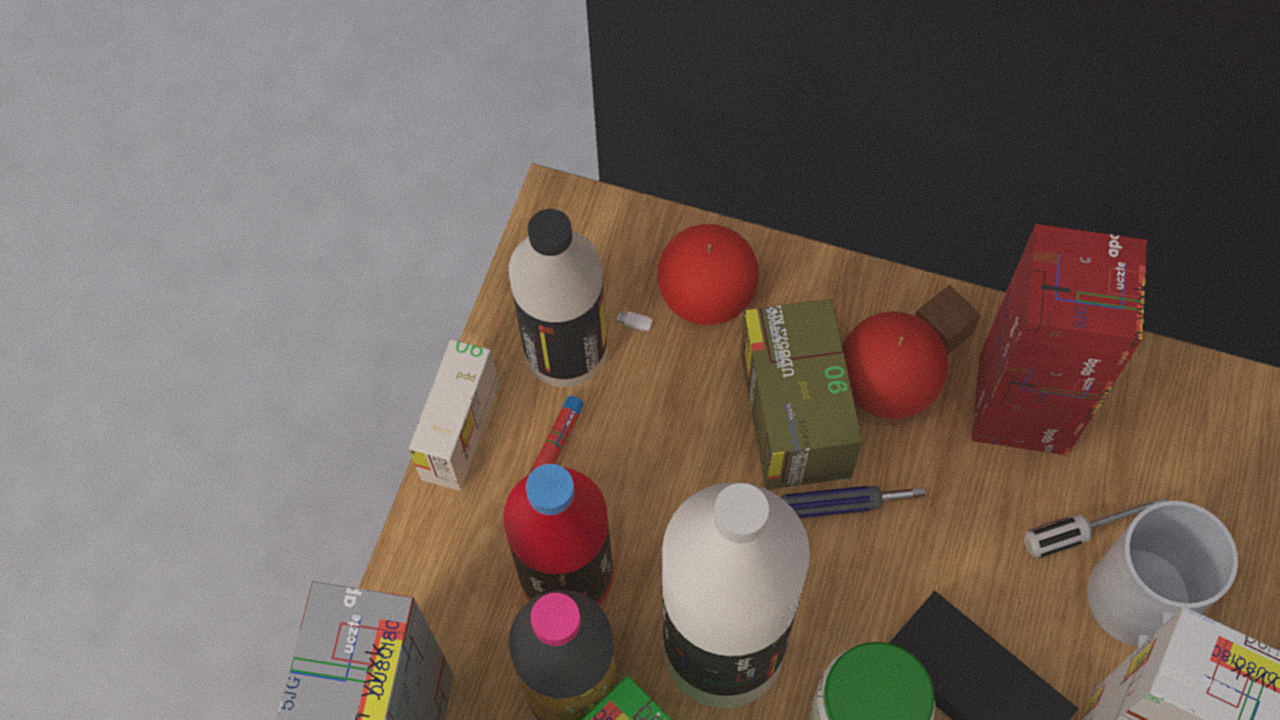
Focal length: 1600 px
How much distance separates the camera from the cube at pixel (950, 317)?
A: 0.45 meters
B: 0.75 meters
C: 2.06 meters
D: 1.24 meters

D

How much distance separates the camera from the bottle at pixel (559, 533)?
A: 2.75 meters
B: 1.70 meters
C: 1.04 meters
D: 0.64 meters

C

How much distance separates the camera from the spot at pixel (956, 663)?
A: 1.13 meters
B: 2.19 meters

A

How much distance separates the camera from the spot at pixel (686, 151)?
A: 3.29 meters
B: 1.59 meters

B

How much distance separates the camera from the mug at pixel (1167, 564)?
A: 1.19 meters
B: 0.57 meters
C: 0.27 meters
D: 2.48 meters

A

